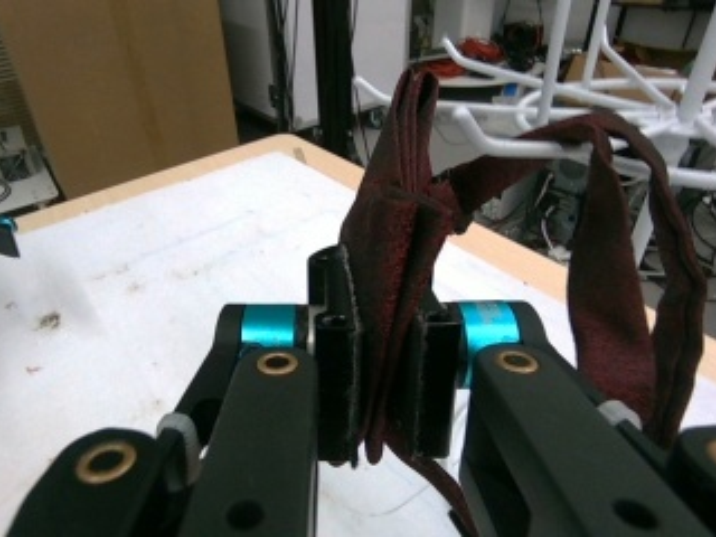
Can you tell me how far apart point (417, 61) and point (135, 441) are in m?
3.11

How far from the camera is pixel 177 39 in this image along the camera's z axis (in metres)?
1.76

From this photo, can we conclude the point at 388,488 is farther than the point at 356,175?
No

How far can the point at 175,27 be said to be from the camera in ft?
5.72

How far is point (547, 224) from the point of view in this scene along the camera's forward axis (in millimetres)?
1688

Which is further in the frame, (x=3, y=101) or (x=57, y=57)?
(x=3, y=101)

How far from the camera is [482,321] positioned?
8.9 cm

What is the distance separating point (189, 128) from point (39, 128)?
546 mm

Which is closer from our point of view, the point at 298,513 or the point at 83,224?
the point at 298,513

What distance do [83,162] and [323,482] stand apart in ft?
6.19

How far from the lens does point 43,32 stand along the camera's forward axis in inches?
59.07

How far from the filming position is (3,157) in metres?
1.90

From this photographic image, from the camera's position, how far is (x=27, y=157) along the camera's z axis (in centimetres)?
193.9

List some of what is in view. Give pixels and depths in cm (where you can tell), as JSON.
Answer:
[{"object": "folded dark red fabric strap", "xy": [401, 224], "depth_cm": 8.8}, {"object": "rack prong", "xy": [560, 146]}]

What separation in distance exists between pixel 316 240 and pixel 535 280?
20.4 cm

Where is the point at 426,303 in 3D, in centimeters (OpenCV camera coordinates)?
(1.2, 0.6, 9.0)

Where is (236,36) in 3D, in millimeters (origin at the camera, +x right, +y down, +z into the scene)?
(-587, -1112, 2282)

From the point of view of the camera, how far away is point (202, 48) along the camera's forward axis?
183.6cm
